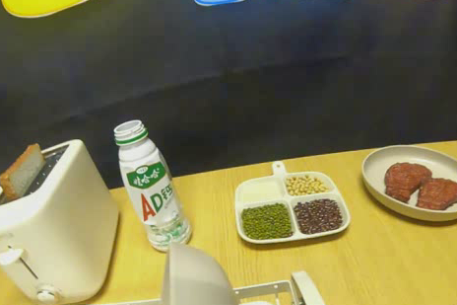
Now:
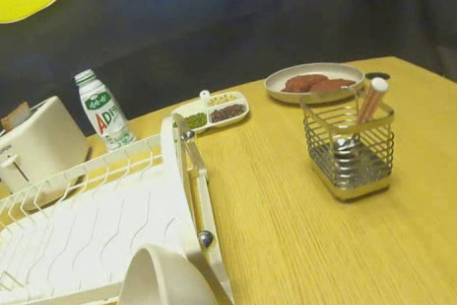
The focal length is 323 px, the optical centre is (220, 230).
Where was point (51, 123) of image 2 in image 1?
[75, 198]
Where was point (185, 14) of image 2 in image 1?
[259, 42]
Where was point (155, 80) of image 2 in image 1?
[211, 130]
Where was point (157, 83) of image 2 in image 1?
[213, 135]
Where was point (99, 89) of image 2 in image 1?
[151, 157]
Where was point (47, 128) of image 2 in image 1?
[69, 207]
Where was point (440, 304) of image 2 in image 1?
out of view
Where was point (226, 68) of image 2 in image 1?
[296, 121]
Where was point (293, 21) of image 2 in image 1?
[381, 73]
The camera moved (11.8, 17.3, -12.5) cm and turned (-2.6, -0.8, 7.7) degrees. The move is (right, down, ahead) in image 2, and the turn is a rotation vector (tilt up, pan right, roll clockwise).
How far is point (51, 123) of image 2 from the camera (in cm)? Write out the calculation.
Same point in image 1: (75, 198)
Lens distortion: too large to triangulate
Estimated depth ≈ 47.9 cm
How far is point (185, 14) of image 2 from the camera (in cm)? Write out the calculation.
Same point in image 1: (259, 42)
Lens distortion: too large to triangulate
Estimated depth ≈ 64.5 cm
